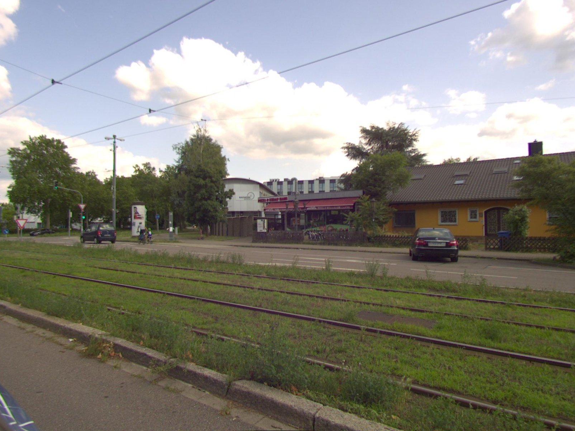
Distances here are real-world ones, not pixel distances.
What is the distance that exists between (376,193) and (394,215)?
4.75m

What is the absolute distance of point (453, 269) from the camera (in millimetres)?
12869

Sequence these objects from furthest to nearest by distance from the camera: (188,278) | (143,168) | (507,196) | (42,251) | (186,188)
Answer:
(143,168)
(186,188)
(507,196)
(42,251)
(188,278)

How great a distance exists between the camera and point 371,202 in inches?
975

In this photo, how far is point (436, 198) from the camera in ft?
94.7

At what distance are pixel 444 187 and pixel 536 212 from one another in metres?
6.92

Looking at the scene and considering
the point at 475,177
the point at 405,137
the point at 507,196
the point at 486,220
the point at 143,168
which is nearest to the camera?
the point at 507,196

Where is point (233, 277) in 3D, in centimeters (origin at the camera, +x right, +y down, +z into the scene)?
(-158, 175, 1039)

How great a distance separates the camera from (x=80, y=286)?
9053mm

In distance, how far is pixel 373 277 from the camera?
9507 millimetres

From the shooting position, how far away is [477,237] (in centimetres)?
2779

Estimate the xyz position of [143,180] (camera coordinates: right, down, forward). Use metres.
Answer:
(-25.52, -6.03, 63.32)

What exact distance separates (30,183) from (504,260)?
75.2 metres

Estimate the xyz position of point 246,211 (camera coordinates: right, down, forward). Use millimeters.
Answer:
(-7371, -738, 63919)

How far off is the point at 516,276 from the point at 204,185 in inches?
1213

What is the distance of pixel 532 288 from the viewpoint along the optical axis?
28.8 feet

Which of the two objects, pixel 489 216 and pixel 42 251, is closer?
pixel 42 251

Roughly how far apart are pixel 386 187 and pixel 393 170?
1884mm

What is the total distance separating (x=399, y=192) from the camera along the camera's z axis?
3257 cm

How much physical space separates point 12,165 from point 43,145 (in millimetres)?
6143

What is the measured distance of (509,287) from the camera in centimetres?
879

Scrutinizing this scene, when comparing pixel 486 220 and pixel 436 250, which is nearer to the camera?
pixel 436 250

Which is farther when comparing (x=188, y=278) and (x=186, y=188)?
(x=186, y=188)
